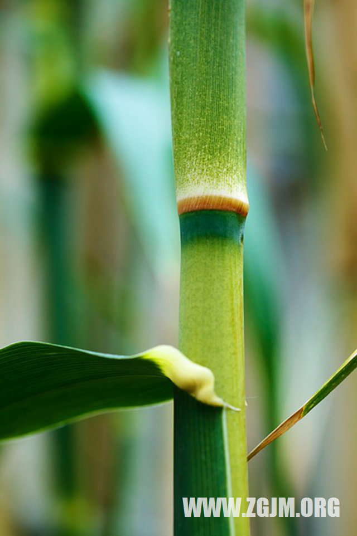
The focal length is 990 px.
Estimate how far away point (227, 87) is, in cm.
27.1
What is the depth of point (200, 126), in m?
0.270
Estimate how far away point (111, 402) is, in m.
0.311
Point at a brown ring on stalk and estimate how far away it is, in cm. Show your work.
Position in the image: (213, 204)
Edge pixels: (177, 203), (249, 205)
Apparent size = √((249 − 177)² + (205 − 203)²) = 72 px
True size ≈ 2.0 cm
Depth = focal length × true size ÷ apparent size = 990 × 2.0 ÷ 72 = 27.5 cm
